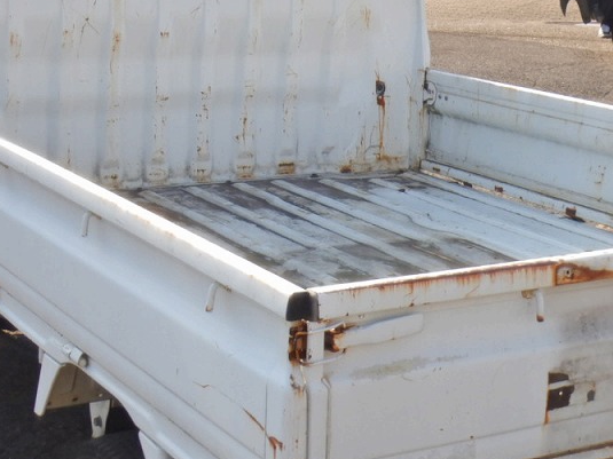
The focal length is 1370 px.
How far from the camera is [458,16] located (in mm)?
19154

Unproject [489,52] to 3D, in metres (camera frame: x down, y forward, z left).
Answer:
(-2.00, 15.25, -2.06)

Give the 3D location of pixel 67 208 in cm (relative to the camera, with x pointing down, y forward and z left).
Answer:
(-5, 315, 54)

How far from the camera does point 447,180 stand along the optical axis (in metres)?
5.04

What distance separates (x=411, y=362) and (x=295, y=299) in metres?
0.28

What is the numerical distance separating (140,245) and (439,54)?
42.0 feet

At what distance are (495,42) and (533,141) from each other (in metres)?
11.7

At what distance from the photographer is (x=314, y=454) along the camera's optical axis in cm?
237

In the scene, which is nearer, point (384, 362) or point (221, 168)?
point (384, 362)

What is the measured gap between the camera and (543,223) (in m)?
4.33

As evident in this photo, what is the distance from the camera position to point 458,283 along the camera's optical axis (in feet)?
7.99

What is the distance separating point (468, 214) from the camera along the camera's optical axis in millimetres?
4455

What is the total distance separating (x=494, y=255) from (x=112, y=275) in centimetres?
141

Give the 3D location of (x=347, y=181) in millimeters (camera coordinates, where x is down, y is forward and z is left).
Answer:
(-177, 5020, -153)

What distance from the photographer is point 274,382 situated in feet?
7.72

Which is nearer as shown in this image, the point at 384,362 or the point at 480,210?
the point at 384,362

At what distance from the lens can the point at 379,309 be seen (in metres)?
2.38

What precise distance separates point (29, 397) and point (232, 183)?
118 cm

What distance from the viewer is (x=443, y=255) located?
393cm

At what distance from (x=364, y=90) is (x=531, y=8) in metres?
15.2
